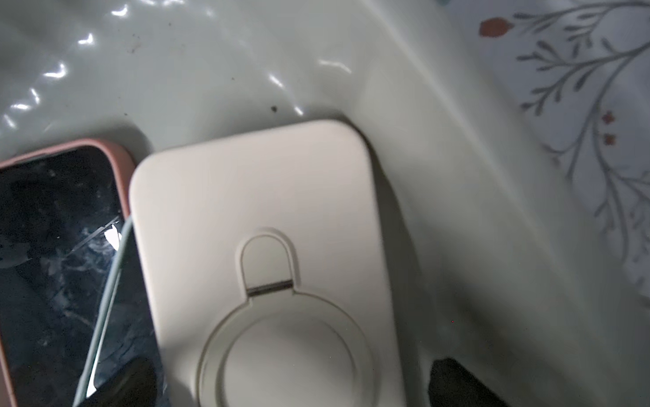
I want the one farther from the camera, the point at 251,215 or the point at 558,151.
the point at 558,151

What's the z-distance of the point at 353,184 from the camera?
around 3.4 inches

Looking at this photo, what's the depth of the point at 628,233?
around 4.5 inches

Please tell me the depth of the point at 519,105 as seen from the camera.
around 4.5 inches

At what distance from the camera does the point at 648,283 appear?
around 4.5 inches

